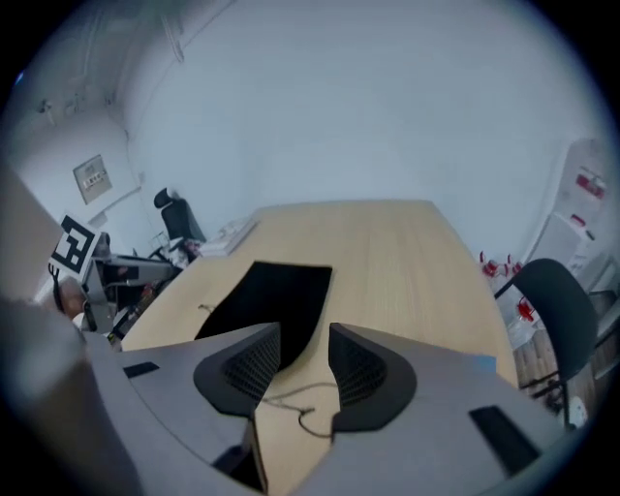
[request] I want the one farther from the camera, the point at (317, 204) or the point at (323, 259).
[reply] the point at (317, 204)
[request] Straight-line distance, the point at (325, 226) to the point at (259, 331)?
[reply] 0.477 meters
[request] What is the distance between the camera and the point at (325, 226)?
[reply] 0.532 meters
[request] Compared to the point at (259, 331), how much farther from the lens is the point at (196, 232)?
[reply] 1.357 meters
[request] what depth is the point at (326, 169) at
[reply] 0.664 meters
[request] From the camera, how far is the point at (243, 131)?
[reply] 0.653 meters
